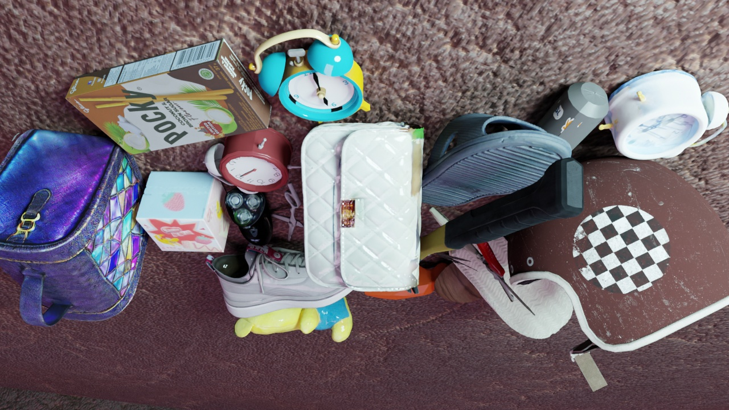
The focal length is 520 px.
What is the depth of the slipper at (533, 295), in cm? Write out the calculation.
Opposite edges: (468, 245), (560, 329)
Real size across the view ≈ 19.4 cm
Apparent size = sqrt((560 - 468)^2 + (329 - 245)^2) = 125 px
Distance = focal length * real size / apparent size = 520 * 19.4 / 125 = 80.7 cm
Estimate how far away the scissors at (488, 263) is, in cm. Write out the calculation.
Opposite edges: (432, 207), (533, 315)
Real size across the view ≈ 19.8 cm
Apparent size = sqrt((533 - 432)^2 + (315 - 207)^2) = 148 px
Distance = focal length * real size / apparent size = 520 * 19.8 / 148 = 69.6 cm
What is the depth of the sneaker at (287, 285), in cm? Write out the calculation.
Opposite edges: (226, 306), (350, 289)
Real size across the view ≈ 20.5 cm
Apparent size = sqrt((350 - 226)^2 + (306 - 289)^2) = 125 px
Distance = focal length * real size / apparent size = 520 * 20.5 / 125 = 85.3 cm
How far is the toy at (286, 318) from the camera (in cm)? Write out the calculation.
Opposite edges: (237, 336), (351, 314)
Real size across the view ≈ 21.6 cm
Apparent size = sqrt((351 - 237)^2 + (336 - 314)^2) = 116 px
Distance = focal length * real size / apparent size = 520 * 21.6 / 116 = 96.8 cm
